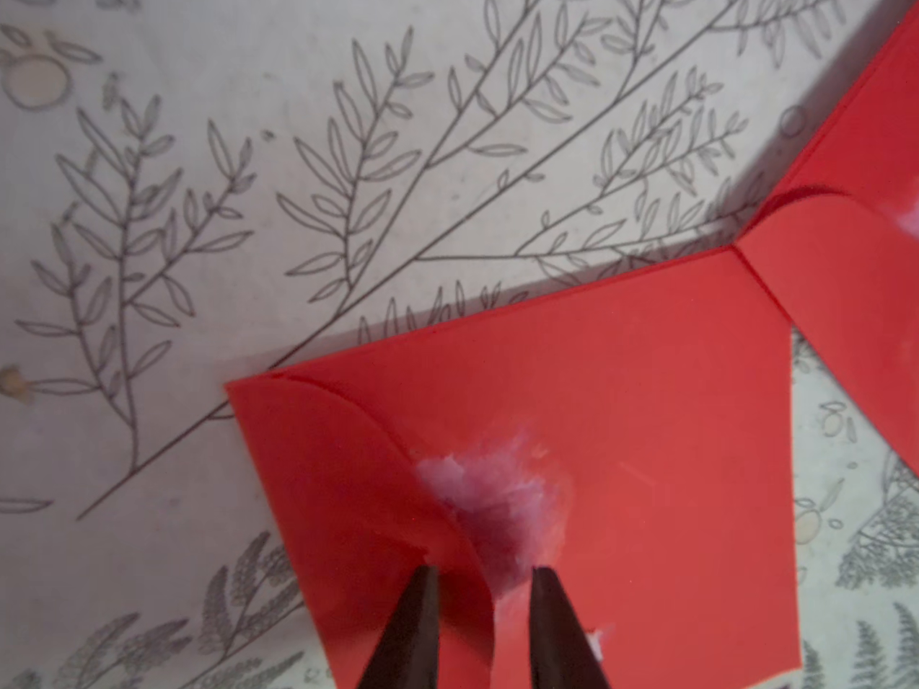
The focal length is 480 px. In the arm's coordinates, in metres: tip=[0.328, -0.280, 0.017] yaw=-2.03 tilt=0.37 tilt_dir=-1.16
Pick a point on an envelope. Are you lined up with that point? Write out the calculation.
Envelope: pixel (568, 429)
Spot straight below the gripper: (497, 584)
Error right in the picture ~ 0.016 m
Error up in the picture ~ 0.027 m
Picture right, in the arm's axes = (cos(yaw), sin(yaw)) = (cos(-2.03), sin(-2.03)) = (-0.443, -0.896)
Picture up, in the arm's axes = (-sin(yaw), cos(yaw)) = (0.896, -0.443)
Move = error right * picture right + error up * picture up = 0.016 * (-0.443, -0.896) + 0.027 * (0.896, -0.443) = (0.017, -0.026) m
Target = tip + move = (0.328, -0.280) + (0.017, -0.026) = (0.345, -0.306) m
Length of the move = sqrt(0.017**2 + (-0.026)**2) = 0.031 m
Lined up (within 0.02 m)? 0.031 >= 0.02, so no
